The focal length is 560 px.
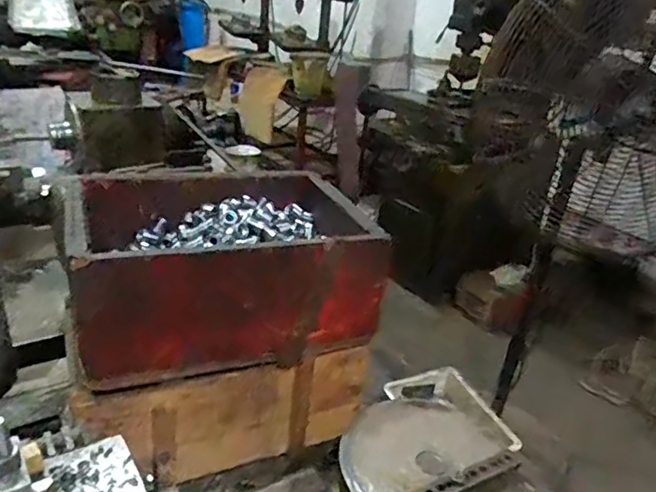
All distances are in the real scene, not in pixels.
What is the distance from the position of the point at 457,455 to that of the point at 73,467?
0.376 meters

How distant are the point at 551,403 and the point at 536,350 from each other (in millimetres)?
398

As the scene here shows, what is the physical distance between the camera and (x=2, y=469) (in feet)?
1.346

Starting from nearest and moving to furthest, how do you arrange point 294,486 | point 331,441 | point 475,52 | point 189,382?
point 294,486
point 189,382
point 331,441
point 475,52

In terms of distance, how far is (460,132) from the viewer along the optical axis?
88.89 inches

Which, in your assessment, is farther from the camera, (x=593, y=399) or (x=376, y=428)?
(x=593, y=399)

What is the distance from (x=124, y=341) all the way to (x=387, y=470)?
299mm

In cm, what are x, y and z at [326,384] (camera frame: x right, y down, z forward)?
(-0.1, 18.0, 72.4)

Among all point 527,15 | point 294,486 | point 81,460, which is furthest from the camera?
point 527,15

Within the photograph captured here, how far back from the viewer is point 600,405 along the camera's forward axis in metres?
2.098

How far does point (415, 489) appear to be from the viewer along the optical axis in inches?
21.58

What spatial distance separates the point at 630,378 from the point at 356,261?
1.900 m

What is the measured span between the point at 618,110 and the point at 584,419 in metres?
1.326

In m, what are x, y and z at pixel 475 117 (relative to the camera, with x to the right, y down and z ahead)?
(0.579, -0.505, 2.189)

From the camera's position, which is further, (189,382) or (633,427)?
(633,427)

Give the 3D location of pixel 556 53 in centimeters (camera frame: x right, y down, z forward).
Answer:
(55.1, -46.6, 134.1)

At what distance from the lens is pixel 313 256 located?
24.33 inches

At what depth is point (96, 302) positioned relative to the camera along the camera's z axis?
1.801 feet

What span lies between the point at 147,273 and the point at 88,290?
0.188ft

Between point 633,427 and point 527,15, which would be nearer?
point 527,15

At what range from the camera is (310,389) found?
715 mm

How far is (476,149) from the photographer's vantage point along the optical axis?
229.5cm

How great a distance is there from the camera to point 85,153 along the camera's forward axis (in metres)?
1.220
